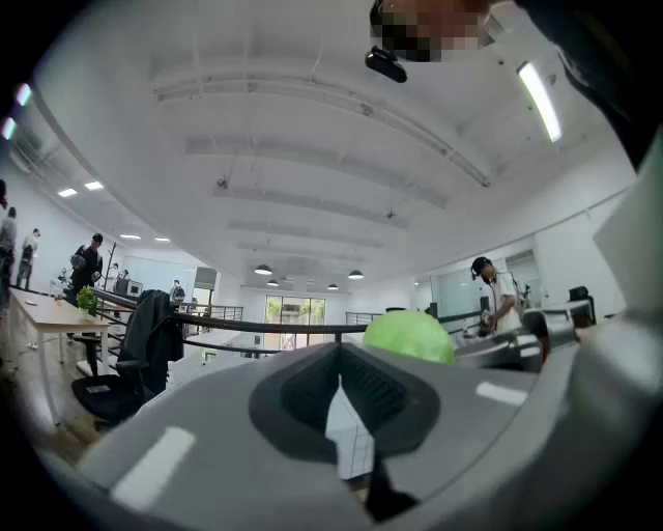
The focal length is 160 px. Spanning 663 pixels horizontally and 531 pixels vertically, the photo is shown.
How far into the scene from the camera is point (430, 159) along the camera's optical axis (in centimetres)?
209.3

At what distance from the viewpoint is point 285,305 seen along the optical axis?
6319 mm

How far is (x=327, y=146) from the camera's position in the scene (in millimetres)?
2111

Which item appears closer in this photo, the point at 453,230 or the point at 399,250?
the point at 453,230

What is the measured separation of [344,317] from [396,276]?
3019 mm

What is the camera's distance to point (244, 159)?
221.2 cm

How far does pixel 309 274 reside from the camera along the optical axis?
651.8 cm

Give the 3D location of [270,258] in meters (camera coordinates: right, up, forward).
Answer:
(-2.569, 0.309, 6.112)

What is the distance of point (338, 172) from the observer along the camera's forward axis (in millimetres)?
2503

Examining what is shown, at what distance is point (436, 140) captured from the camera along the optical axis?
1579 mm

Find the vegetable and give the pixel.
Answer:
(410,336)

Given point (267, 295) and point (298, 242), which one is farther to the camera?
point (267, 295)

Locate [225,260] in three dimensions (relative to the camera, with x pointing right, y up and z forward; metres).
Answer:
(-3.853, 0.195, 4.901)

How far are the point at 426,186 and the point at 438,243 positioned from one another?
4.999 ft

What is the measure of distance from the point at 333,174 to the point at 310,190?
66.3cm

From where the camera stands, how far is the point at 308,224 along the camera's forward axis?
14.646 feet

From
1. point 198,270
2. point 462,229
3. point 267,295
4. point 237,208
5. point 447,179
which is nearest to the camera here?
point 447,179

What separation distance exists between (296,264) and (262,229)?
2.378 m
